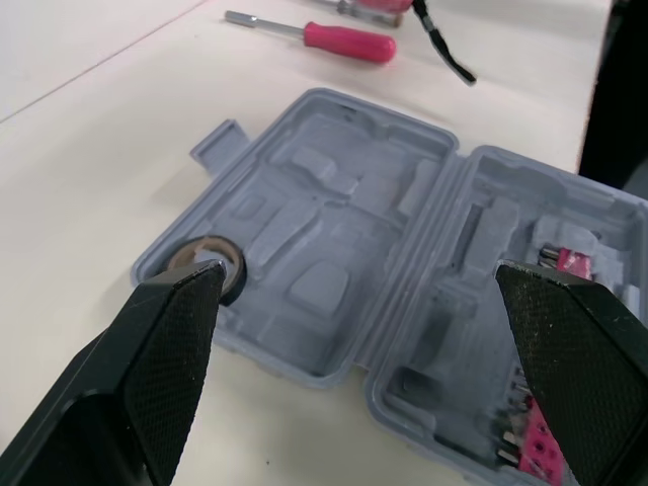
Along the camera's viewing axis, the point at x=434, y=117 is 31.2 centimeters out.
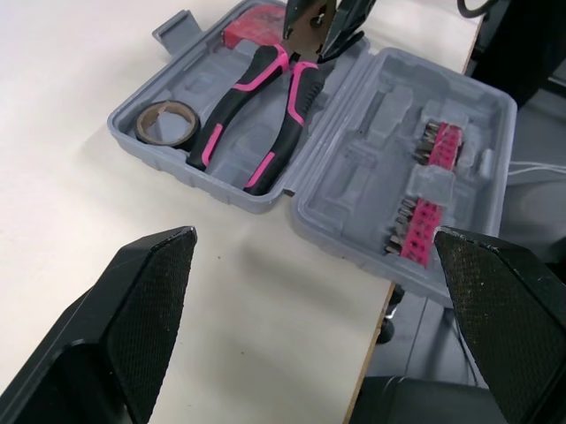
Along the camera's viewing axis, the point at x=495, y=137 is 26.5 centimeters out.
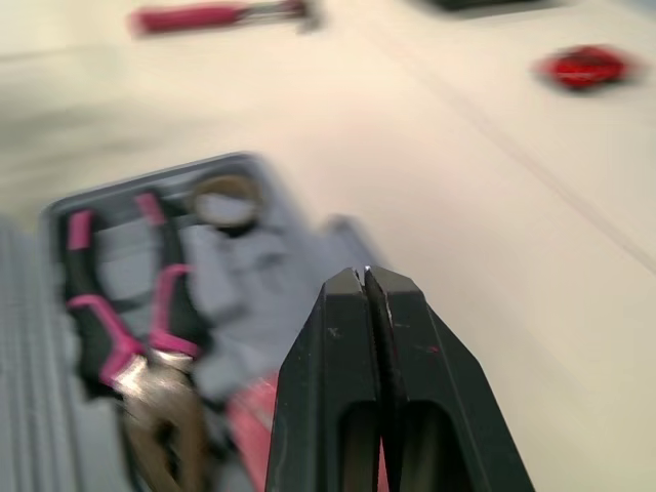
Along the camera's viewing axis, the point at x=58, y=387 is 15.1 centimeters out.
